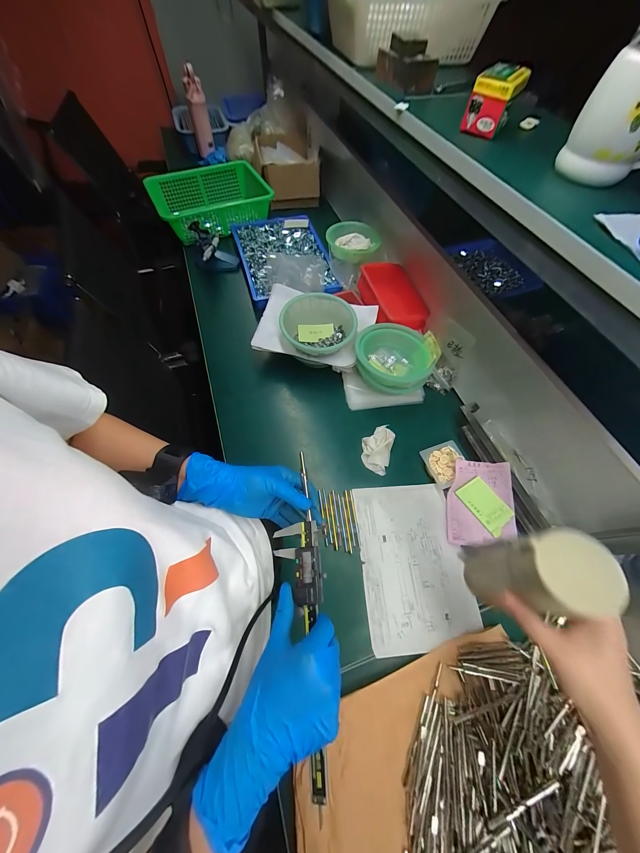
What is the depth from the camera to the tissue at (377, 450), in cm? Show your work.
Opposite edges: (386, 425), (375, 473)
Physical size parallel to the image plane ~ 11.6 cm
Apparent size = sqrt((386 - 375)**2 + (473 - 425)**2) = 49 px
Focal length ~ 270 px
Depth = focal length * physical size / apparent size = 270 * 11.6 / 49 = 63.9 cm
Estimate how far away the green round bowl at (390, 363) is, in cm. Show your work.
Opposite edges: (356, 360), (436, 360)
Physical size parallel to the image plane ~ 19.8 cm
Apparent size = 436 - 356 = 80 px
Depth = focal length * physical size / apparent size = 270 * 19.8 / 80 = 66.8 cm
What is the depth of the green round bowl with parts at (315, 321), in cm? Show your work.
Opposite edges: (279, 325), (357, 325)
Physical size parallel to the image plane ~ 20.1 cm
Apparent size = 357 - 279 = 78 px
Depth = focal length * physical size / apparent size = 270 * 20.1 / 78 = 69.6 cm
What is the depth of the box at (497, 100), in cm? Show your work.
Opposite edges: (510, 63), (474, 135)
Physical size parallel to the image plane ~ 11.6 cm
Apparent size = sqrt((510 - 474)**2 + (135 - 63)**2) = 80 px
Depth = focal length * physical size / apparent size = 270 * 11.6 / 80 = 39.1 cm
